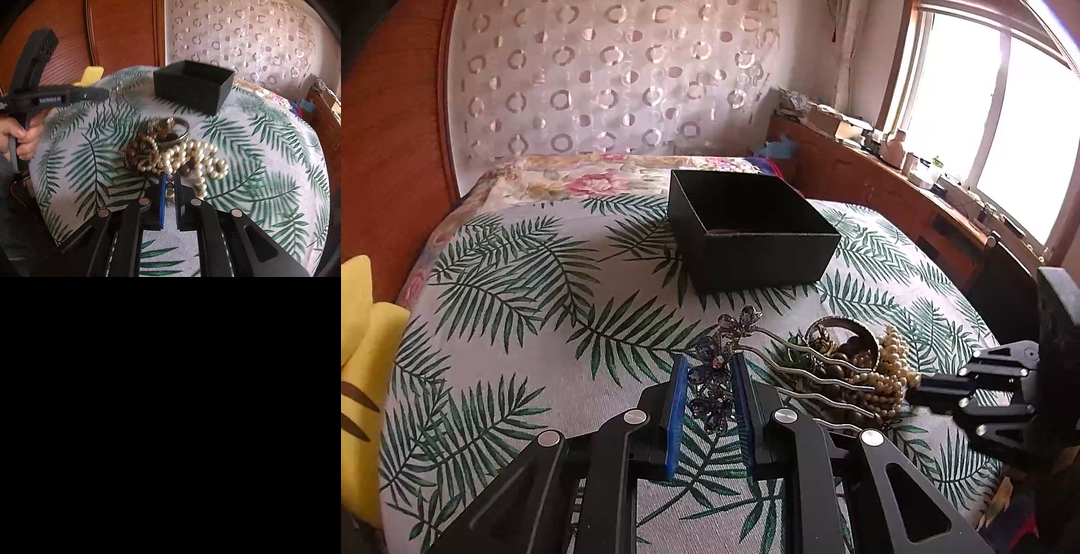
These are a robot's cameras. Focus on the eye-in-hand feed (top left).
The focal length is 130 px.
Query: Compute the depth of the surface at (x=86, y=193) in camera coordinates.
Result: I'd estimate 124 mm.
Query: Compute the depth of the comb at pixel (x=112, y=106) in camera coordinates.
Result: I'd estimate 240 mm.
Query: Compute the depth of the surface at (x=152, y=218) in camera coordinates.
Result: I'd estimate 69 mm.
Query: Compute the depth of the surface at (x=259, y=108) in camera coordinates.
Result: I'd estimate 233 mm.
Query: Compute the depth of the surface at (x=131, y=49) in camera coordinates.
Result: I'd estimate 879 mm.
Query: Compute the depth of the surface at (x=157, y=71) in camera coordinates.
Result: I'd estimate 211 mm.
